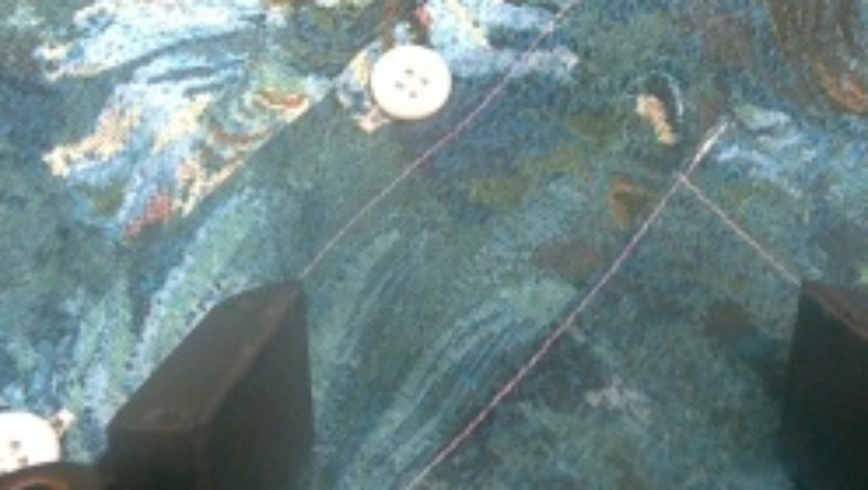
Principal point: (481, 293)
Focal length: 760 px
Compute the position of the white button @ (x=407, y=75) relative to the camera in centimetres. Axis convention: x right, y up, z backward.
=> (-1.2, 3.5, -12.2)
